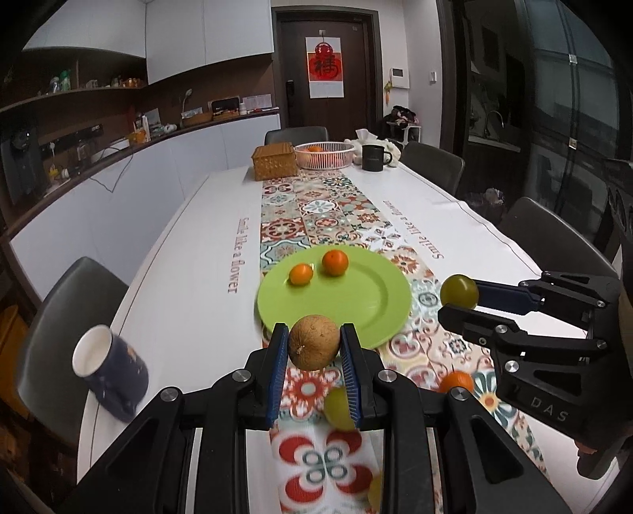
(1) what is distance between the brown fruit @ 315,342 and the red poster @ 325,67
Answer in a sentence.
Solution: The segment joining the brown fruit @ 315,342 and the red poster @ 325,67 has a length of 248.8 centimeters.
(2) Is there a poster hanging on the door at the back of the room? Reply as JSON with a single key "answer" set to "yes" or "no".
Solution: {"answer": "yes"}
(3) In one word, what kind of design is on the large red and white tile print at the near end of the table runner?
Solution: Floral
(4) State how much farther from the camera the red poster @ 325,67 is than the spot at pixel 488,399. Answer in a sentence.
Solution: The red poster @ 325,67 is farther from the camera than the spot at pixel 488,399 by 149.6 centimeters.
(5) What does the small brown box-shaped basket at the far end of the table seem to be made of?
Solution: It seems to be made of woven wicker or a similar material.
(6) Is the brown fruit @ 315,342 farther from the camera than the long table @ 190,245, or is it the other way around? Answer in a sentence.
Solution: Of the brown fruit @ 315,342 and the long table @ 190,245, the more remote from the camera is the long table.
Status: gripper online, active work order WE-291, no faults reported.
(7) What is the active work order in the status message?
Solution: Work order WE-291
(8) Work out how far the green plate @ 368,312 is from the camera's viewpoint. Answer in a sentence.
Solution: Relative to the camera, the green plate @ 368,312 sits at a depth of 32.3 centimeters.
